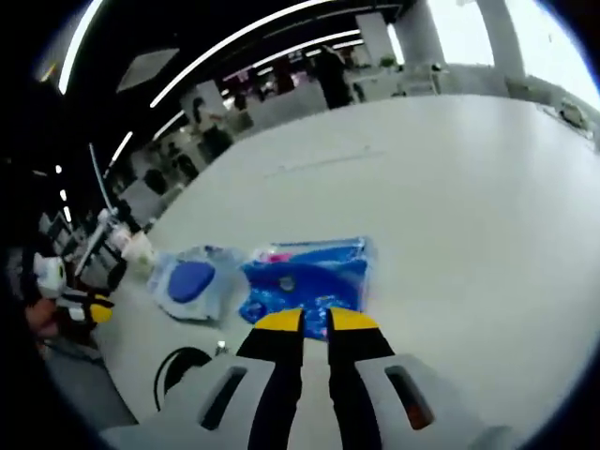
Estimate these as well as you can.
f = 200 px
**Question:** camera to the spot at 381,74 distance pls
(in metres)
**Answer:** 2.397

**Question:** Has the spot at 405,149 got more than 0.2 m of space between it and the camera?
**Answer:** Yes.

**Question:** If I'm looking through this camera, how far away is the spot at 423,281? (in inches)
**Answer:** 6.2

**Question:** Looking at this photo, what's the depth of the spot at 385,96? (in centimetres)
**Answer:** 251.6

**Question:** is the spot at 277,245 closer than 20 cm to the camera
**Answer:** No.

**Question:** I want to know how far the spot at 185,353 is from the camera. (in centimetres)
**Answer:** 15.6

